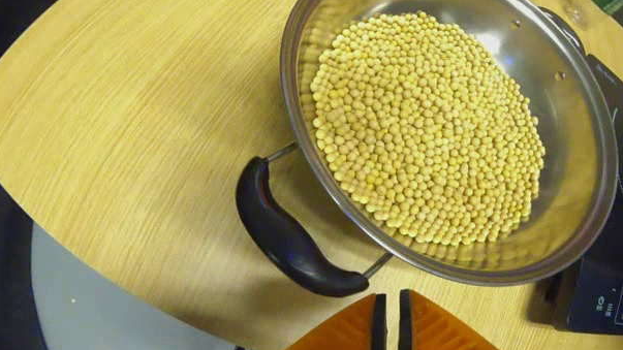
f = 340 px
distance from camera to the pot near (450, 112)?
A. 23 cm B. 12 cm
A.
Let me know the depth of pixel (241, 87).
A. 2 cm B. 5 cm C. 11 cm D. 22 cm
D.
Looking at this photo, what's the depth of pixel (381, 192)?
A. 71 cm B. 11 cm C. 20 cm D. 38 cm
C.
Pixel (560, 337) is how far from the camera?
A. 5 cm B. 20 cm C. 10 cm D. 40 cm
B.
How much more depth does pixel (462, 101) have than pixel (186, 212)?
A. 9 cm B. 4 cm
B.
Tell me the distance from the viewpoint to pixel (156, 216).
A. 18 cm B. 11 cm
A.
